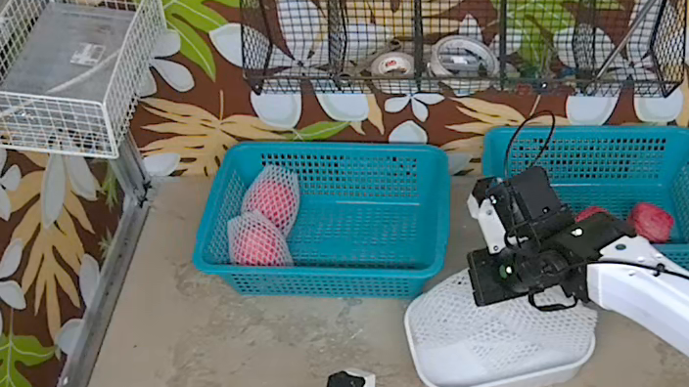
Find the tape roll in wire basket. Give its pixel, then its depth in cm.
(387, 64), 98.0 cm
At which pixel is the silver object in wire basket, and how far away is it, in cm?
(464, 58), 98.7 cm
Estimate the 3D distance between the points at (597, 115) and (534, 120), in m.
0.102
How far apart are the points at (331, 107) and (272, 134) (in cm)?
11.7
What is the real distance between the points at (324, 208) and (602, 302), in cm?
63.5
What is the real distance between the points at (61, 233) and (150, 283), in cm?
14.3
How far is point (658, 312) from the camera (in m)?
0.607
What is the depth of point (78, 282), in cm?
109.6
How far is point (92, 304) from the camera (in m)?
1.131
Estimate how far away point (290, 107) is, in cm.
115.6
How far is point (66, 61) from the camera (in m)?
0.873
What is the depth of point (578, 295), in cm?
68.2
